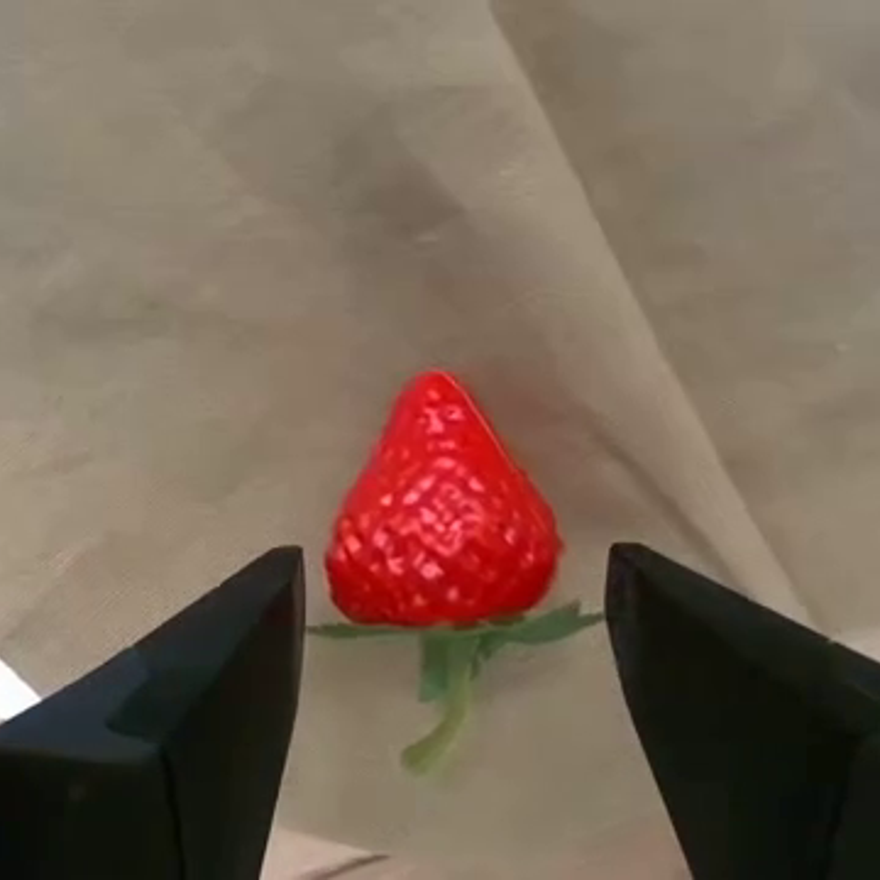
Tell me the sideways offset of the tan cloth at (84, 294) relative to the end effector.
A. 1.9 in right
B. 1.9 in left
B
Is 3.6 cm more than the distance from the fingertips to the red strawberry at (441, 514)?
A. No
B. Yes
B
